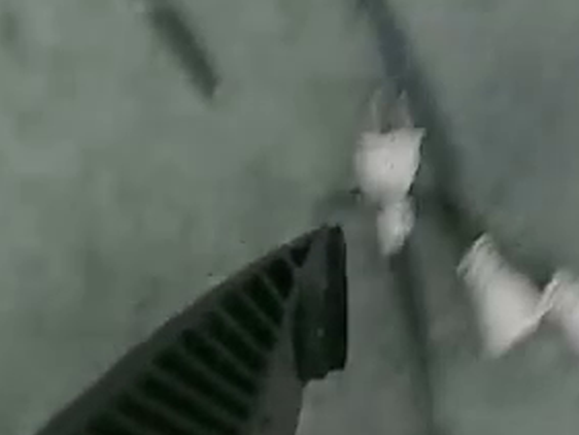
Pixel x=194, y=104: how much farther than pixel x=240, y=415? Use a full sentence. Seen from the camera, pixel x=194, y=104 lies further off than pixel x=240, y=415 by about 23.5 cm.
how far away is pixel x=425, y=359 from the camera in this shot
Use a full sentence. In this image, the depth of pixel x=425, y=359 is roughly 35.5 cm.
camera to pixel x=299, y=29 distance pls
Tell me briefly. Pixel x=299, y=29 is at a depth of 34.7 cm.
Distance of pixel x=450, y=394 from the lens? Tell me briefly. The camera's distance to pixel x=450, y=394 comes out to 35.7 cm.
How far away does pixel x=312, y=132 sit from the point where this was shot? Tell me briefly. The camera's distance to pixel x=312, y=132 comes out to 34.6 cm.
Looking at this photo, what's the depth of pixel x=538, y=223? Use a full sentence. Relative to the camera, pixel x=538, y=223 sits at a depth of 37.0 cm.
